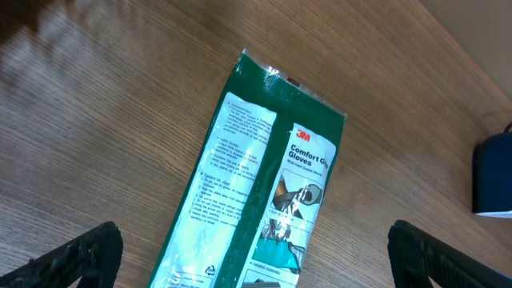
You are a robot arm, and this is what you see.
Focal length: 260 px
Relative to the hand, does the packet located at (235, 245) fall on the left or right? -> left
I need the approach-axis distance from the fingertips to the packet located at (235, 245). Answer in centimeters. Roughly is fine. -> 9 cm
